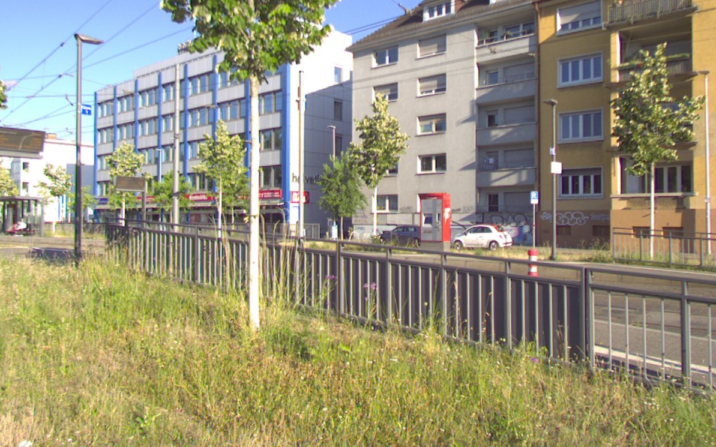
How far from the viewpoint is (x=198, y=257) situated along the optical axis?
28.6 ft

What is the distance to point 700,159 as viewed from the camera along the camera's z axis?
3002 centimetres

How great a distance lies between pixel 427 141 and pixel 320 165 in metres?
15.2

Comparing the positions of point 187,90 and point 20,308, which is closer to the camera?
point 20,308

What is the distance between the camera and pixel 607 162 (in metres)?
35.2

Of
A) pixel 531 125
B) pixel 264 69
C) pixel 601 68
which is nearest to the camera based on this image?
pixel 264 69

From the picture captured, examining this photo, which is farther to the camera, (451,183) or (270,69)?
(451,183)

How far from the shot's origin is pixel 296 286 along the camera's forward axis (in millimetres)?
6152

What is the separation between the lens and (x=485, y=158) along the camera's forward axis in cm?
4148

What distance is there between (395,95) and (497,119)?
7.76 metres

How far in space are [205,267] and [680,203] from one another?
93.9 feet

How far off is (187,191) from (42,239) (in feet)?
54.8

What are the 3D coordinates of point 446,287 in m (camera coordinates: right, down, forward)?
(0.87, 0.61, 5.98)

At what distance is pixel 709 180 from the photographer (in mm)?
29723

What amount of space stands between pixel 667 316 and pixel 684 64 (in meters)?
26.2

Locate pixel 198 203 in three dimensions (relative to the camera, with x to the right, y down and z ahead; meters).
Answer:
(-16.28, -2.01, 60.61)

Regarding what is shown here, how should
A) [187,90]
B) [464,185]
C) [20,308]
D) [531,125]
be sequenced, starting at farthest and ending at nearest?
[187,90]
[464,185]
[531,125]
[20,308]

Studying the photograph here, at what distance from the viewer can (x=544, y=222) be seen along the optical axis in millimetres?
37585

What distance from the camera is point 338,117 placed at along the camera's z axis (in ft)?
190

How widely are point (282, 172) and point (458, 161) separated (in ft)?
57.1

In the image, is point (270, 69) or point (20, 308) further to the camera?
point (20, 308)

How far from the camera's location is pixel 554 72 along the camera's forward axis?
37189 millimetres

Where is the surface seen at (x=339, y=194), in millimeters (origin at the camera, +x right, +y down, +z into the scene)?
(-1354, -2041, 42857)
